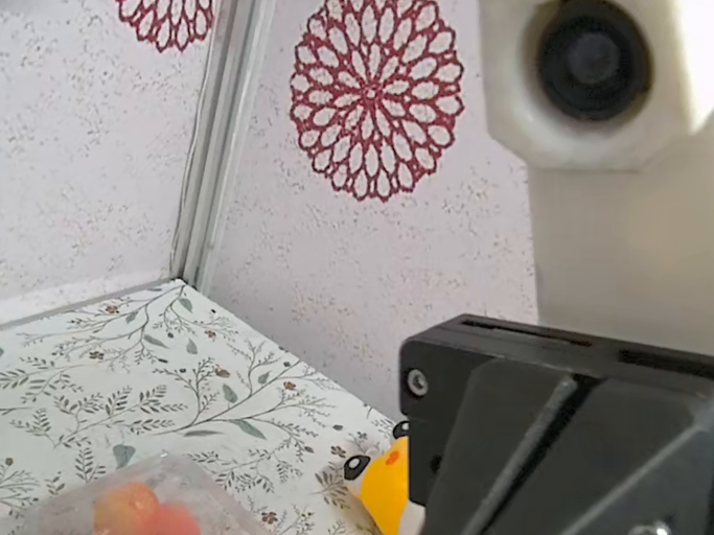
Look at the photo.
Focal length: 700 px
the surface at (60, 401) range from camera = 604 mm
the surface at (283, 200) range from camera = 855 mm
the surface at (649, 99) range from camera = 114 mm
